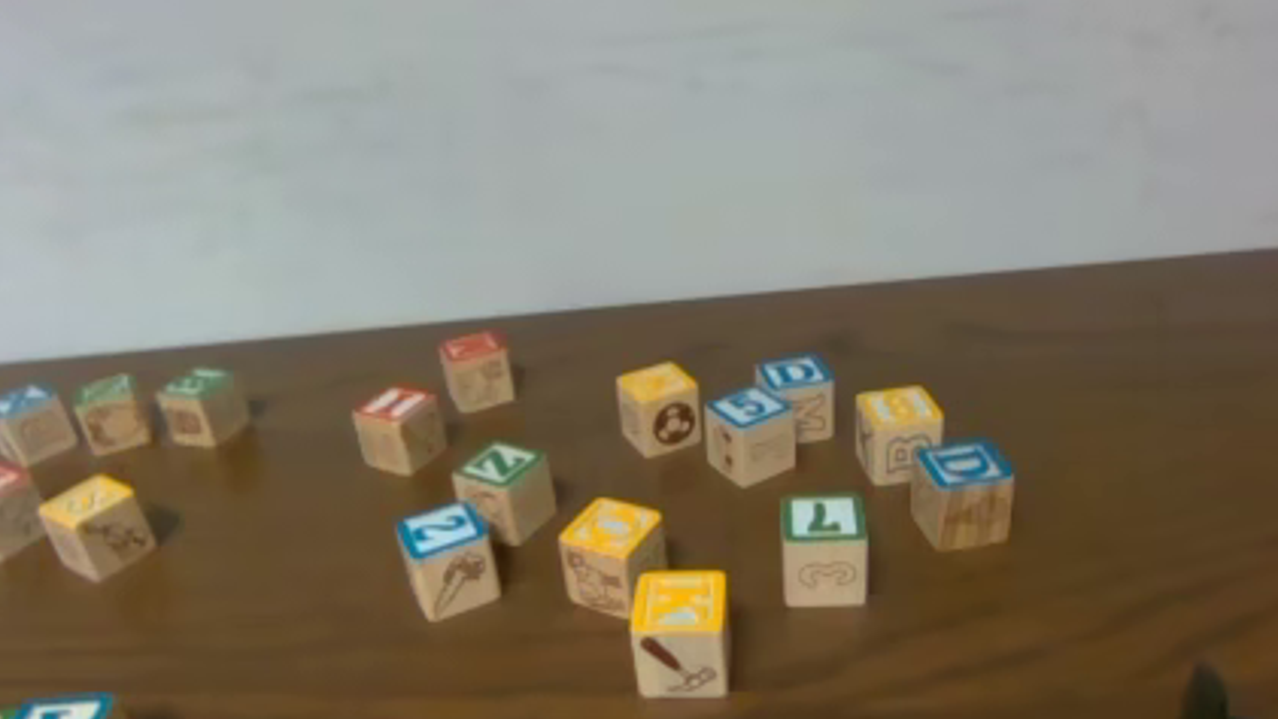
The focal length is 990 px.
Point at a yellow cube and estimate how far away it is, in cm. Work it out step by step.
Position in the image: (678, 635)
Edge pixels: (678, 571), (678, 696)
Apparent span = 696 - 571 = 125 px
Actual span ≈ 4.1 cm
Depth = focal length × actual span / apparent span = 990 × 4.1 / 125 = 32.5 cm
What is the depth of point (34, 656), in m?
0.39
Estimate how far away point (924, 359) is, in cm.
52.3
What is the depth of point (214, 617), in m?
0.40
